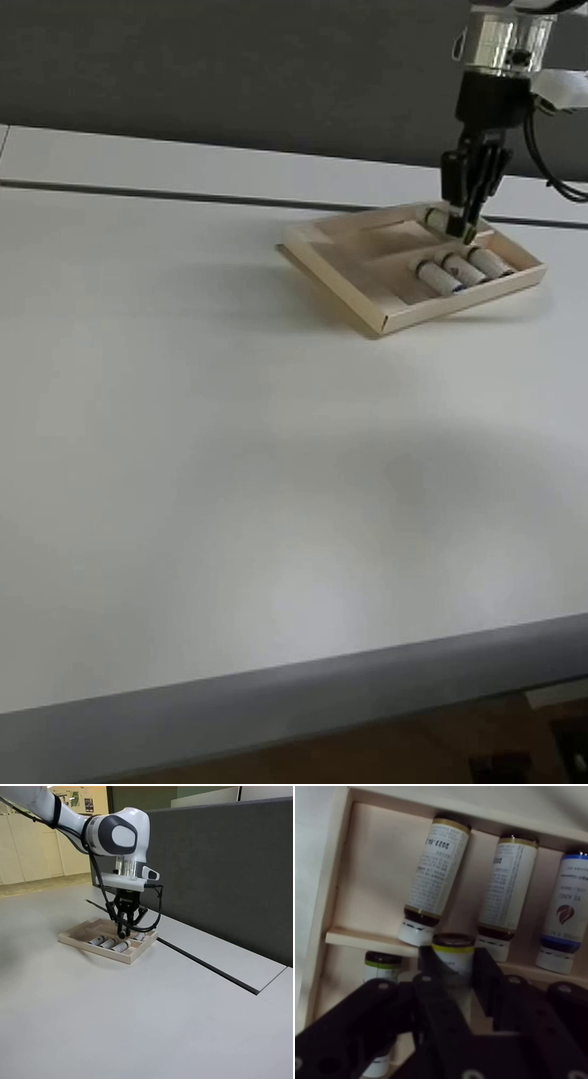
Of the tray seen at (317, 907) and point (372, 922), which has the smaller depth?
The tray seen at (317, 907).
Camera-to-divider seen at (366, 940) range? Use cm.
~16.9 centimetres.
How far away does the green-banded bottle seen at (382, 971) sit from the point where this was shot? Use cm.
~17.4 centimetres.
What distance is point (320, 1003) from the camera at? Use cm.
~18.2 centimetres.
Depth of point (357, 874) from the viewer? Use cm.
~18.2 centimetres.
Taking depth into account, what's the distance between the divider seen at (366, 940) and the tray seen at (317, 907)? Use cm.
~3.3 centimetres.
For point (388, 921) and point (337, 841), whose distance to the camera is larger?
Point (388, 921).
